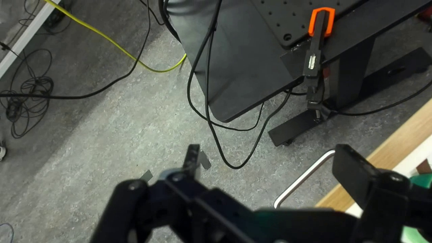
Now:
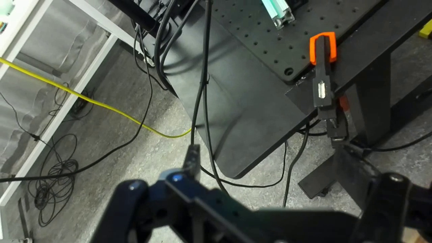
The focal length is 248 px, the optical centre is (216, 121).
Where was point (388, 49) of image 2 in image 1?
[374, 34]
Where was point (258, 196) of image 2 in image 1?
[230, 138]
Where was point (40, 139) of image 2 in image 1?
[10, 50]
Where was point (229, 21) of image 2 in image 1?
out of view
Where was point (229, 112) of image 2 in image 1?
[227, 64]
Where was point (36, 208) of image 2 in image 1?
[8, 119]
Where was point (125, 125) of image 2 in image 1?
[105, 49]
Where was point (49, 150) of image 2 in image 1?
[20, 62]
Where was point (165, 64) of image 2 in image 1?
[169, 1]
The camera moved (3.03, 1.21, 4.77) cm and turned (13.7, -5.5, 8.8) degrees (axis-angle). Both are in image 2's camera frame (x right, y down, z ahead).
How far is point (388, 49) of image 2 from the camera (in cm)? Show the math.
Same point in image 1: (374, 34)
Lens distortion: small
Corrected for the turn = (374, 34) rotated by (-13.7, 5.5, -8.8) degrees = (387, 69)
Parallax in y = 69 - 49 = 20 px
Pixels from centre = 69 - 121 = -52 px
Depth = (focal length × move down - pixels from centre × move ahead) / parallax = (248 × 1.21 - (-52) × 4.77) / 20 = (300.08 - (-248.04)) / 20 = 548.12 / 20 = 27.4 cm
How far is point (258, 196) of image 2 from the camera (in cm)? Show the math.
Same point in image 1: (230, 138)
Lens distortion: small
Corrected for the turn = (230, 138) rotated by (-13.7, 5.5, -8.8) degrees = (263, 196)
Parallax in x = 263 - 258 = 5 px, too small to triangulate
Depth ≈ 104.2 cm
